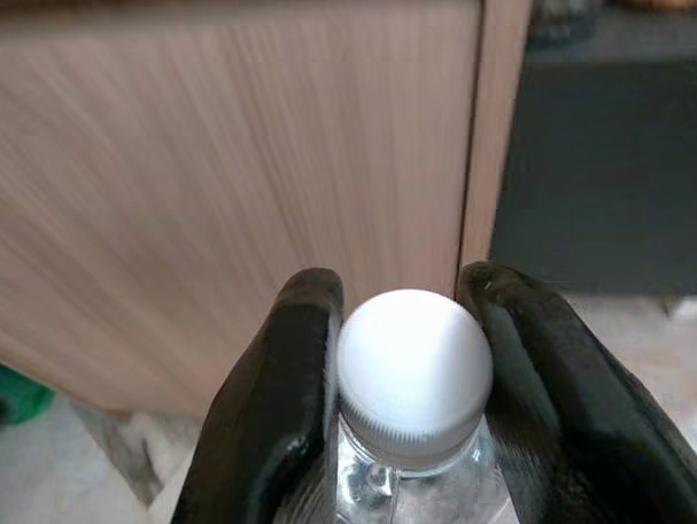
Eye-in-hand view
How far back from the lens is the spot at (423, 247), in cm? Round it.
It's about 31 cm away.
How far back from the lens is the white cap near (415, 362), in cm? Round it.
It's about 8 cm away.
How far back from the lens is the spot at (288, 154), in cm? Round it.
It's about 24 cm away.
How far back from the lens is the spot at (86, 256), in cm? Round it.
It's about 36 cm away.
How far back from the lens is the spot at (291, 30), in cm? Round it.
It's about 18 cm away.
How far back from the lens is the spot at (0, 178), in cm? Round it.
It's about 28 cm away.
